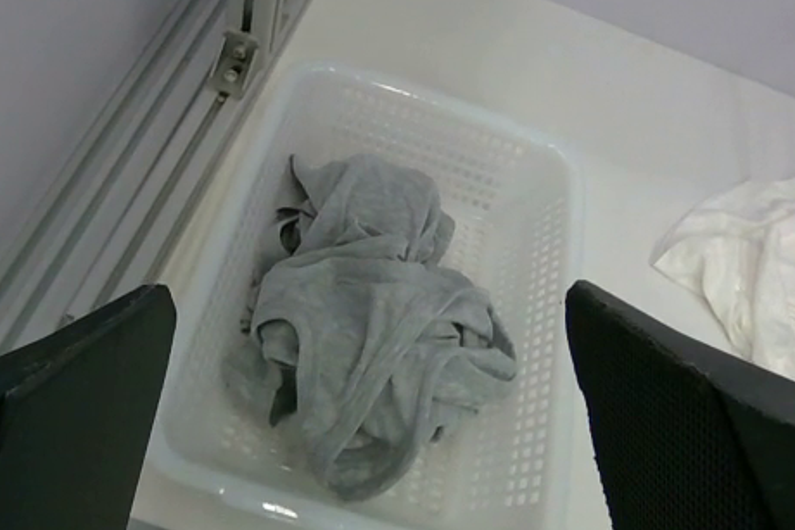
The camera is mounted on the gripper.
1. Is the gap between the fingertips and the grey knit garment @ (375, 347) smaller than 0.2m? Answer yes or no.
No
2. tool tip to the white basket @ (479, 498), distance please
0.385m
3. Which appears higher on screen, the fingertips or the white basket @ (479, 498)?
The fingertips
